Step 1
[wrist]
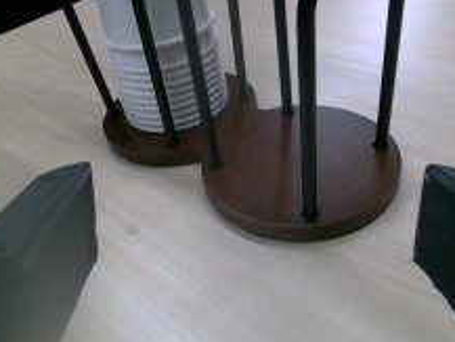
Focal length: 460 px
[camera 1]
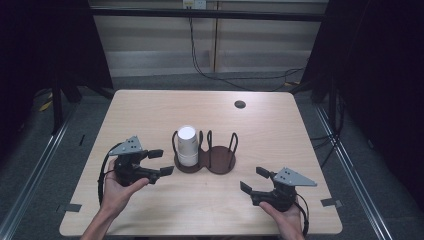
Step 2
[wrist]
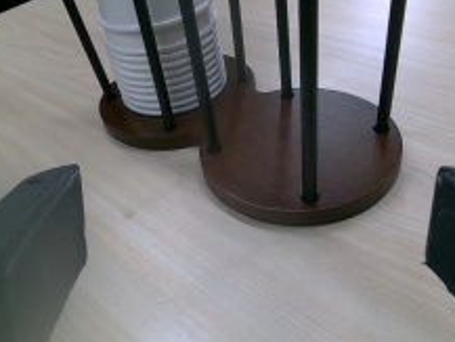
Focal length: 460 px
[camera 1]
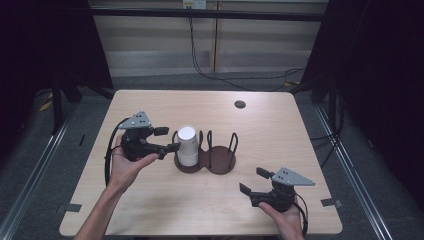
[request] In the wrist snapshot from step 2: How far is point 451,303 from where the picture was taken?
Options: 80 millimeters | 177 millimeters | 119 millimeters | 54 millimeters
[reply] 177 millimeters
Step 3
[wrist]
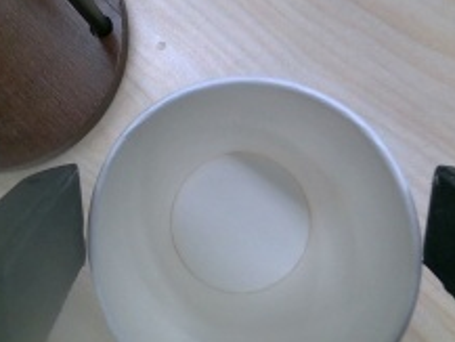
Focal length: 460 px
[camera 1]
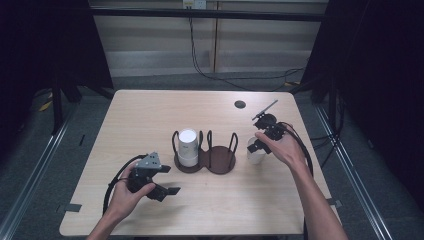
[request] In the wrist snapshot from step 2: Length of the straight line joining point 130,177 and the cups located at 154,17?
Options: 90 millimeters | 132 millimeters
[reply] 90 millimeters
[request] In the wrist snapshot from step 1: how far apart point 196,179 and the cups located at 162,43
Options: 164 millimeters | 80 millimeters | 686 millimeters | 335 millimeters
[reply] 80 millimeters
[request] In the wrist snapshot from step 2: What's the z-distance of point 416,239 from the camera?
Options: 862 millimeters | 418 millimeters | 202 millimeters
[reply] 202 millimeters
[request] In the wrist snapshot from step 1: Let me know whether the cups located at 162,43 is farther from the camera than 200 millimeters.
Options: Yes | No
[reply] Yes
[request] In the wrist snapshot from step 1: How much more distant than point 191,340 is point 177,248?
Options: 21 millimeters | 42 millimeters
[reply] 42 millimeters
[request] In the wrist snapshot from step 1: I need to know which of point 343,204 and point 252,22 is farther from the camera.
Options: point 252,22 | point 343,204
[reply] point 252,22
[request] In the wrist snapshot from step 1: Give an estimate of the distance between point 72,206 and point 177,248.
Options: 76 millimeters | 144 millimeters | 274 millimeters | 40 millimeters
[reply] 144 millimeters
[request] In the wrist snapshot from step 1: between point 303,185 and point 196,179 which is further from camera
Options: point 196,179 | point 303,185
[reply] point 196,179
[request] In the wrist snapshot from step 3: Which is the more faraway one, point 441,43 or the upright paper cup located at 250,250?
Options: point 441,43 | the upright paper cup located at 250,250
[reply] point 441,43
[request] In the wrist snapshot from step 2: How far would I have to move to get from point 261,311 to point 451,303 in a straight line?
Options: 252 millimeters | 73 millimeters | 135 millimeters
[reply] 73 millimeters
